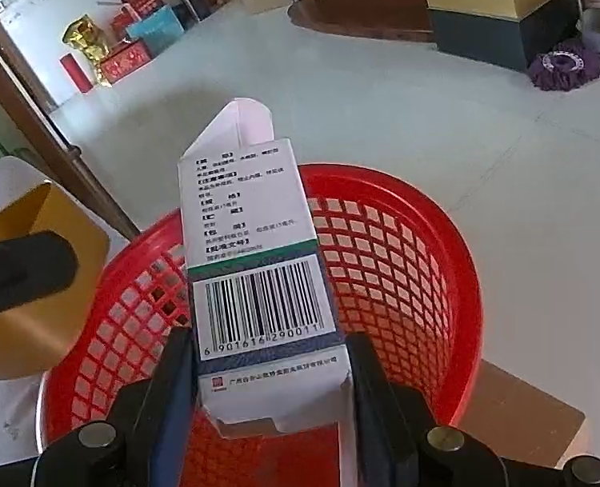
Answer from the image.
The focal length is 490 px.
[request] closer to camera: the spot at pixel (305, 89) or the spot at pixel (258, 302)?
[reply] spot at pixel (258, 302)
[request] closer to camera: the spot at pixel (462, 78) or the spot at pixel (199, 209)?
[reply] spot at pixel (199, 209)
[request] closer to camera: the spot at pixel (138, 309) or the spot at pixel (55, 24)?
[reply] spot at pixel (138, 309)
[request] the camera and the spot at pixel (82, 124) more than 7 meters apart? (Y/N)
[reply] N
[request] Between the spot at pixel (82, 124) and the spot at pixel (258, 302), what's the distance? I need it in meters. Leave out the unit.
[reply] 3.8
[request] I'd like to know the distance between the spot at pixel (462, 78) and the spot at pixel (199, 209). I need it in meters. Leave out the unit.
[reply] 1.9
